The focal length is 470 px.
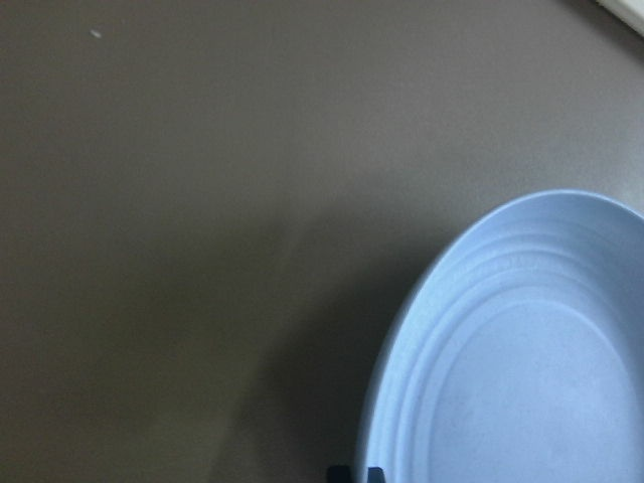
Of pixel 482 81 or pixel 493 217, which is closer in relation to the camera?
pixel 493 217

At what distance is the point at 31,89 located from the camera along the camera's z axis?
0.532ft

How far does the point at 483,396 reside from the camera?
19.9 cm

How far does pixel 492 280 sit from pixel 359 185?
70 millimetres

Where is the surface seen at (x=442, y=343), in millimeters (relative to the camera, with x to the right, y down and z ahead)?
(49, 40, 190)

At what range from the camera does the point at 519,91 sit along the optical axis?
0.248 metres

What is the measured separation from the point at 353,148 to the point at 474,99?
7.5 cm

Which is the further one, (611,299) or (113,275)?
(611,299)

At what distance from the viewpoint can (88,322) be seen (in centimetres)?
16.2

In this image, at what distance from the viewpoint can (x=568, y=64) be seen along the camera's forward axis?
26.3 cm

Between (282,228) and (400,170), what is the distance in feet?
0.210

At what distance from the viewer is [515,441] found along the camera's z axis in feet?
0.671

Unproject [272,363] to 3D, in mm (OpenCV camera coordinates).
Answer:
(-20, 47, 185)

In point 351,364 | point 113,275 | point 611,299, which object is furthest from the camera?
point 611,299

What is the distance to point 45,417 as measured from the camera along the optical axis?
0.154 m

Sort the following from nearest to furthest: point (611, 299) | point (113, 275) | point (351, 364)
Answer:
point (113, 275), point (351, 364), point (611, 299)

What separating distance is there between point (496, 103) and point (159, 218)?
0.176 meters

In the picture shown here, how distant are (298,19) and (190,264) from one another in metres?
0.115

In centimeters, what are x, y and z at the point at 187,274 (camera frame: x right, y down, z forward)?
(-5.1, 1.1, 17.6)

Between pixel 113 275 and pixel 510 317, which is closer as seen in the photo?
pixel 113 275

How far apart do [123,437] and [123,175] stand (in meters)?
0.093

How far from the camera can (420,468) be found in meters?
0.183

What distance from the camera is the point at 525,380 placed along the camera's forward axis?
0.209 m
